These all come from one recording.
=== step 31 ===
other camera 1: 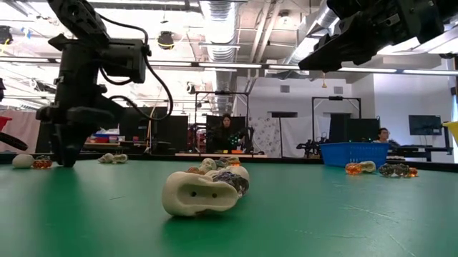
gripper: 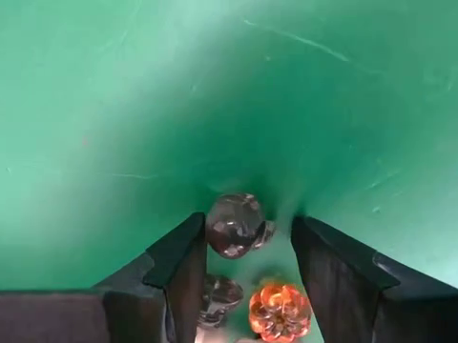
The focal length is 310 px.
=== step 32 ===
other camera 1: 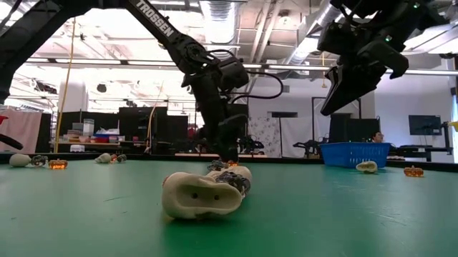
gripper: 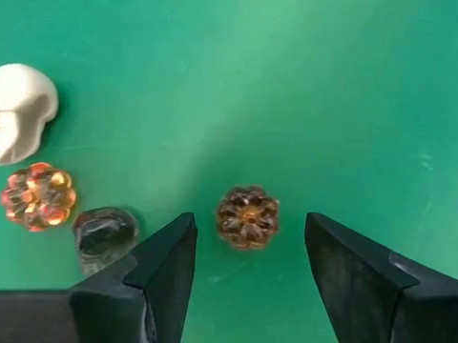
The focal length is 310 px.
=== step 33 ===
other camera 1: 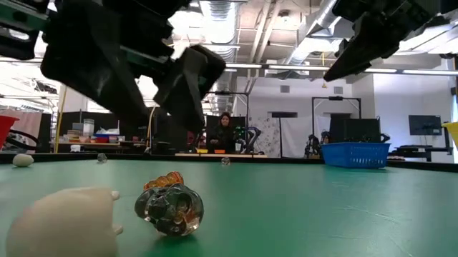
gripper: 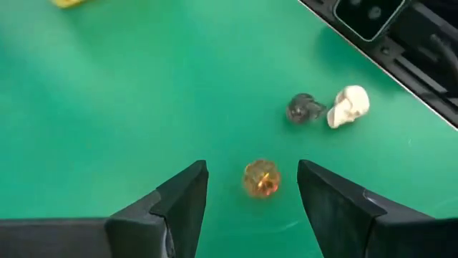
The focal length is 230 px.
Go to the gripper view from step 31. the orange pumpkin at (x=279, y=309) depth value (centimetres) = 11
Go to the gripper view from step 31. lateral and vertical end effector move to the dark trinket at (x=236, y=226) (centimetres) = left: 1 / up: 1
